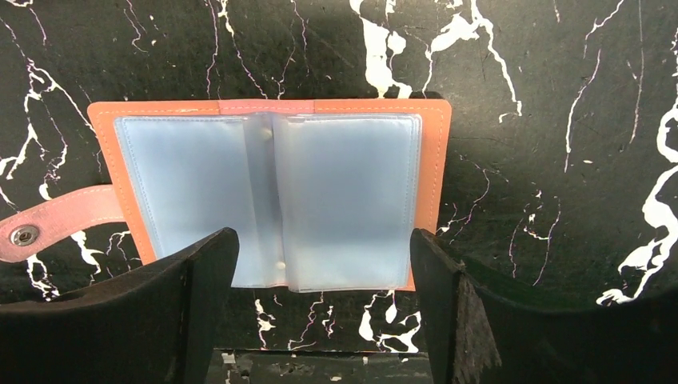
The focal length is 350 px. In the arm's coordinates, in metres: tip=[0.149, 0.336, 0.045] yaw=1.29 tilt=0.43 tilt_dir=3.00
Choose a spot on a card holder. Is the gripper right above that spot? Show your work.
Card holder: at (300, 179)
Where the gripper would land: (325, 213)
Gap right in the picture ≈ -0.011 m
Gap up in the picture ≈ 0.018 m
Picture right, in the arm's axes = (cos(yaw), sin(yaw)) = (cos(1.29), sin(1.29)) = (0.277, 0.961)
Picture up, in the arm's axes = (-sin(yaw), cos(yaw)) = (-0.961, 0.277)
Move = gap right * picture right + gap up * picture up = -0.011 * (0.277, 0.961) + 0.018 * (-0.961, 0.277) = (-0.020, -0.006) m
Target = tip + move = (0.149, 0.336) + (-0.020, -0.006) = (0.129, 0.330) m
Length of the move = sqrt((-0.020)^2 + (-0.006)^2) = 0.021 m
Lined up (within 0.02 m)? 0.021 >= 0.02, so no
